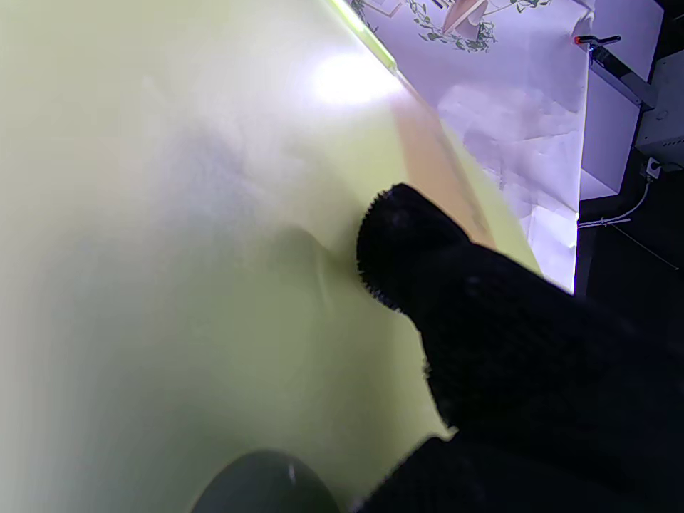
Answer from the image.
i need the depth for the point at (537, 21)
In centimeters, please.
approx. 106cm

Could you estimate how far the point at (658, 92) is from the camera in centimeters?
approx. 201cm

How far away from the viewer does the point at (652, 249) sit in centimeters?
approx. 212cm

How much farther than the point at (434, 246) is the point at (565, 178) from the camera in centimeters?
approx. 86cm

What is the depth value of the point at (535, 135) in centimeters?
approx. 93cm

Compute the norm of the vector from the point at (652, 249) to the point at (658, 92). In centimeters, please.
approx. 74cm

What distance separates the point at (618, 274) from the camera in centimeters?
approx. 204cm

